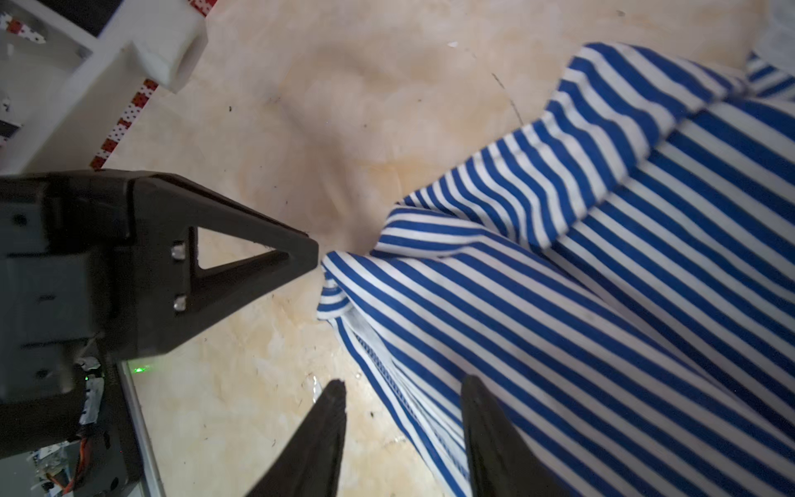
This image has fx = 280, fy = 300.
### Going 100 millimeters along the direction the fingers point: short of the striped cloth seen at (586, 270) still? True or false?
False

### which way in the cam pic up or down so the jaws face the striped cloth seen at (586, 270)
Up

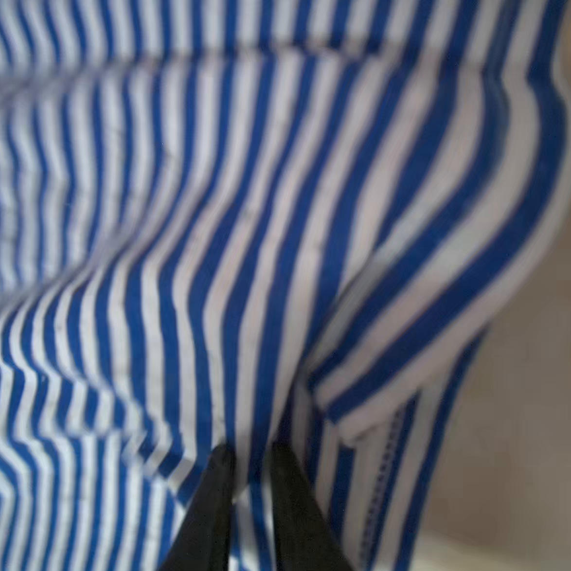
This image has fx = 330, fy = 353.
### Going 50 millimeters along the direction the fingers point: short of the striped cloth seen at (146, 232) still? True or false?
False

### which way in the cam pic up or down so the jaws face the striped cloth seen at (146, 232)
Up

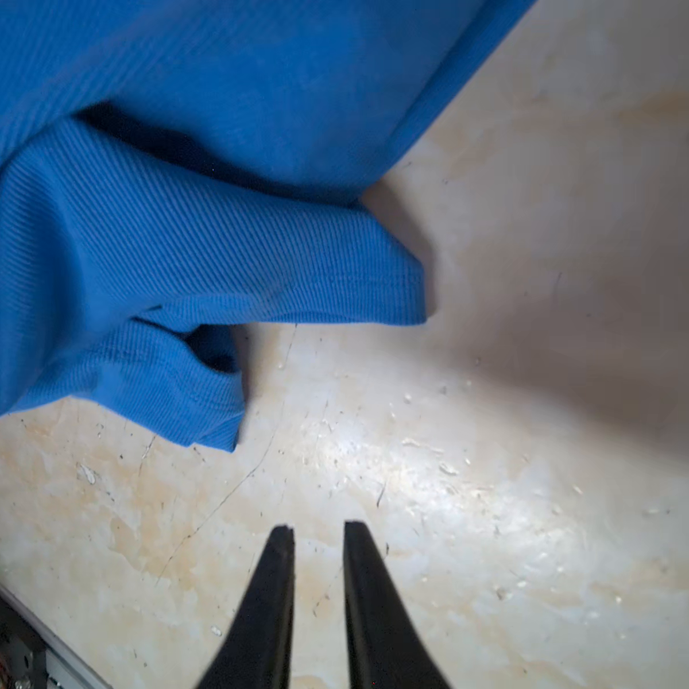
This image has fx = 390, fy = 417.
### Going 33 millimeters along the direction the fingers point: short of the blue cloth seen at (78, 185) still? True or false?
True

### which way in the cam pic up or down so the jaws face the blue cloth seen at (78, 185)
Up

